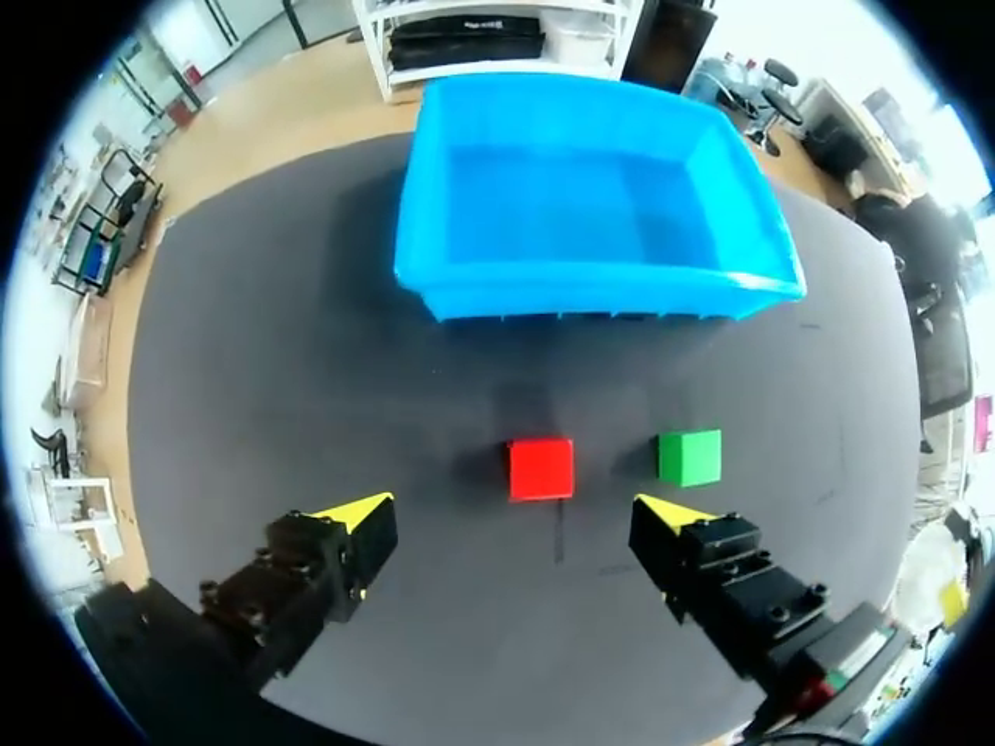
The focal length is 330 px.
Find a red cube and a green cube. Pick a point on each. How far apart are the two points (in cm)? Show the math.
Red cube: pixel (540, 468), depth ≈ 15.7 cm
Green cube: pixel (687, 454), depth ≈ 15.7 cm
Difference in the image plane ≈ 8.2 cm
Depth difference = 15.7 − 15.7 = 0.0 cm
Straight-line distance = √(difference in the image plane² + depth difference²) = √(8.2² + 0.0²) = 8.2 cm
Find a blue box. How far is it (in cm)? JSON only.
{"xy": [513, 286], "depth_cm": 13.5}
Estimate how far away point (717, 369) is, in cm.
19.5
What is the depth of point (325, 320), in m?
0.194
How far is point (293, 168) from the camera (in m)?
0.217
